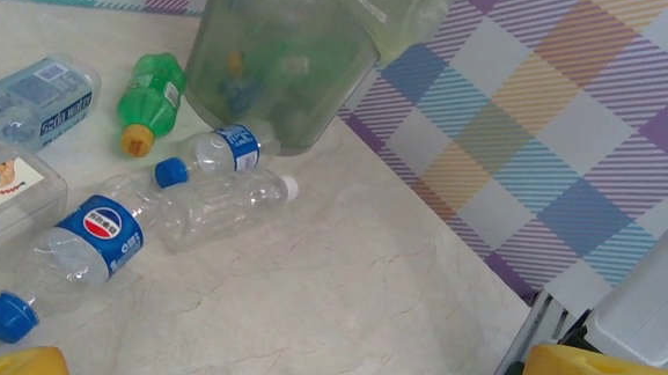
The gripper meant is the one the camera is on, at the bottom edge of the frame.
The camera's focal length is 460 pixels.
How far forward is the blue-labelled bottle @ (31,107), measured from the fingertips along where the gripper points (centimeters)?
30.9 cm.

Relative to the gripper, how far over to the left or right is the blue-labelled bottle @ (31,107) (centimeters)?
Left by 21.8 cm.

